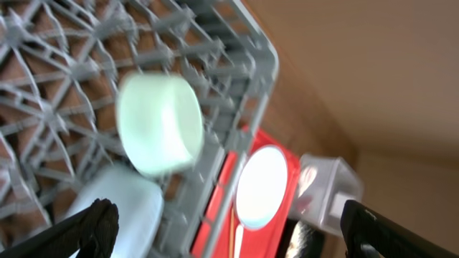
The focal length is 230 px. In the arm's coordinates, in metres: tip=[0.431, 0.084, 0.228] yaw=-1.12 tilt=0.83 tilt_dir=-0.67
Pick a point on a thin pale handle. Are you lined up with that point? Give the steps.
Thin pale handle: at (239, 229)
Where the gripper would land, going straight down: (83, 139)
Gap right in the picture ≈ 0.275 m
Gap up in the picture ≈ -0.225 m
Picture right, in the arm's axes = (cos(yaw), sin(yaw)) = (cos(-1.12), sin(-1.12)) = (0.436, -0.900)
Picture up, in the arm's axes = (-sin(yaw), cos(yaw)) = (0.900, 0.436)
Move = gap right * picture right + gap up * picture up = 0.275 * (0.436, -0.900) + (-0.225) * (0.900, 0.436) = (-0.083, -0.346) m
Target = tip + move = (0.431, 0.084) + (-0.083, -0.346) = (0.348, -0.262) m
Distance to move = sqrt((-0.083)^2 + (-0.346)^2) = 0.356 m
Lined up (within 0.02 m)? 0.356 >= 0.02, so no
